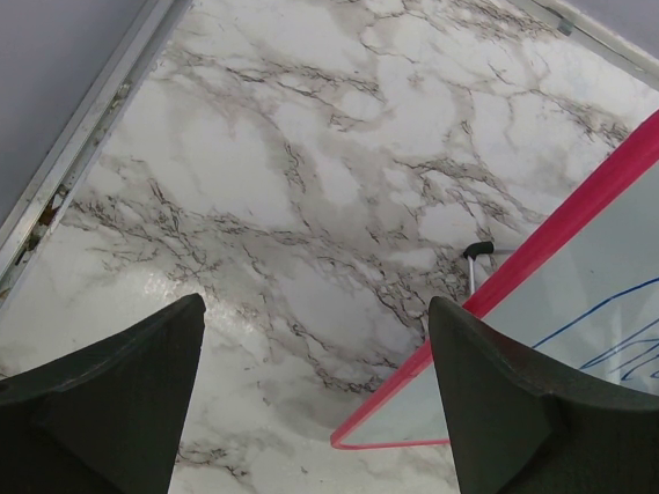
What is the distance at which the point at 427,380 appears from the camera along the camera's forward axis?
19.0 centimetres

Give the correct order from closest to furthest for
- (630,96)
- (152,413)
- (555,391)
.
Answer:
(555,391), (152,413), (630,96)

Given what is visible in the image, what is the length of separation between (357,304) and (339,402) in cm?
7.2

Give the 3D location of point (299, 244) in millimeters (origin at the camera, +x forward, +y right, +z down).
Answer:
(342, -22, -2)

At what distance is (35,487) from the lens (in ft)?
0.220

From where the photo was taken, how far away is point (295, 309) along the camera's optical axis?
1.089ft

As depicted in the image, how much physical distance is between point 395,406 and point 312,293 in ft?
0.427

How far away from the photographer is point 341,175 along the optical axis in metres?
0.362

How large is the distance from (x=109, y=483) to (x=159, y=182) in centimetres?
26.8

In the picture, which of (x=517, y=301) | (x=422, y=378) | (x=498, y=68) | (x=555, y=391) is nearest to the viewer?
(x=555, y=391)

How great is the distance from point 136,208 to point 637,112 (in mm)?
490

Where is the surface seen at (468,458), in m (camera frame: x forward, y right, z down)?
(0.105, 0.033, 0.050)

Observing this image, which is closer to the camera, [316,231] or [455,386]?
[455,386]

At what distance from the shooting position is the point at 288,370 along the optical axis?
0.322 metres

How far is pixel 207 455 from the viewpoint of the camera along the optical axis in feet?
0.978

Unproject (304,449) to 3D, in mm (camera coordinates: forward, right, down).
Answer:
(314, -18, 141)

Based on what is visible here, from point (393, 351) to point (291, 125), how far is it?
0.193 metres

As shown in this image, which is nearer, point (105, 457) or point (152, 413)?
point (105, 457)

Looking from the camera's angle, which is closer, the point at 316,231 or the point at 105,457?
the point at 105,457

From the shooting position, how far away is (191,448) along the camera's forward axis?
0.973 feet

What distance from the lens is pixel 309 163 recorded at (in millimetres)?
358

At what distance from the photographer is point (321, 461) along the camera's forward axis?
0.315 meters

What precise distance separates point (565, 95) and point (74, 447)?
493 millimetres
